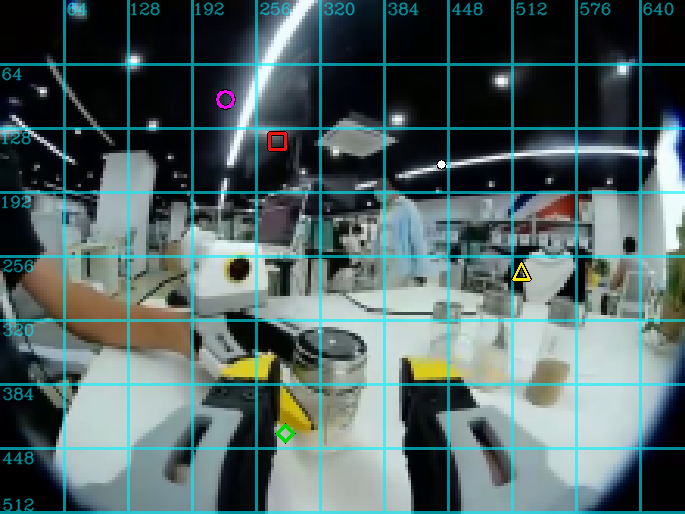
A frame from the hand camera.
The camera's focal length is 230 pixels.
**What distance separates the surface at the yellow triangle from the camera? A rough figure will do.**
822 millimeters

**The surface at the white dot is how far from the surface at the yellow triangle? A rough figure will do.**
3459 millimeters

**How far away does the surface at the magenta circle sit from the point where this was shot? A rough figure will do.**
2230 millimeters

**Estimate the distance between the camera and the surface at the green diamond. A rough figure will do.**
143 millimeters

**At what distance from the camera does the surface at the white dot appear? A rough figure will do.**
3623 millimeters

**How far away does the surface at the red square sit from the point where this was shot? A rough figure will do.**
689 millimeters

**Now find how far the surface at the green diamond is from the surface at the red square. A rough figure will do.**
791 millimeters

